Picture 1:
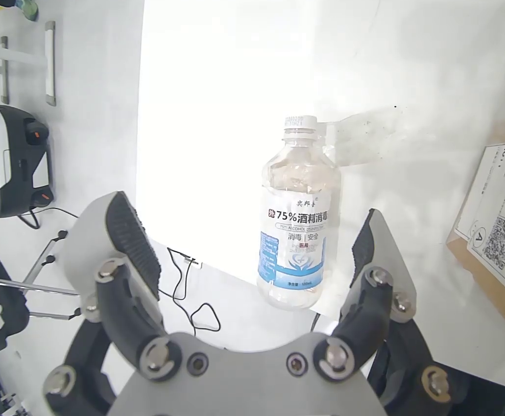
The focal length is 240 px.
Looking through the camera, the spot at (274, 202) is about 209 mm away.
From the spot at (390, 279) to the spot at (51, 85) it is 1927 mm.
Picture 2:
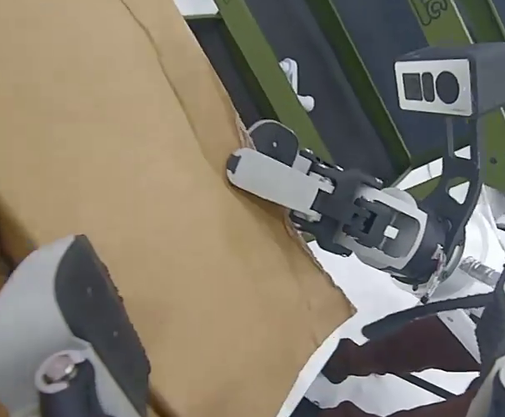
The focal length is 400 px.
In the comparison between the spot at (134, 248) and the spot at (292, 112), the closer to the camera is the spot at (134, 248).
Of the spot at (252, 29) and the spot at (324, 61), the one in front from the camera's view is the spot at (252, 29).
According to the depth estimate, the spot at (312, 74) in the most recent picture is 958 mm from the camera.
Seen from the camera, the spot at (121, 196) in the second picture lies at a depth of 173 mm.
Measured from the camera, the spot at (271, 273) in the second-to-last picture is 223 mm away.
